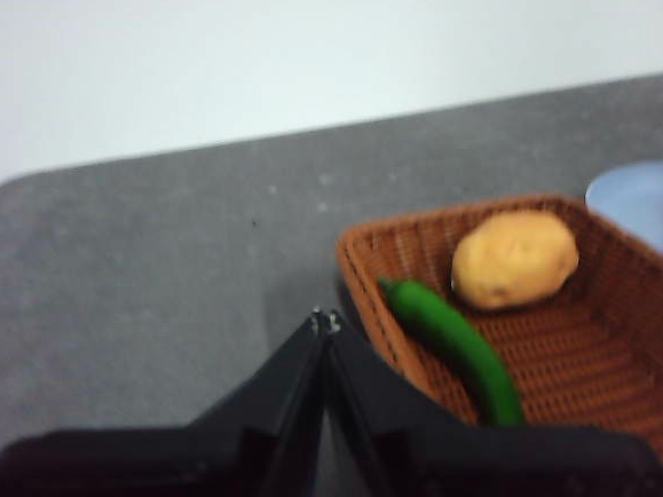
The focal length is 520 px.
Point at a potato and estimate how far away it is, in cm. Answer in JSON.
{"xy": [513, 260], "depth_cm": 33.9}
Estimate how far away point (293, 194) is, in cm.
60.1
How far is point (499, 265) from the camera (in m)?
0.34
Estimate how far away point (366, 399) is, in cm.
8.7
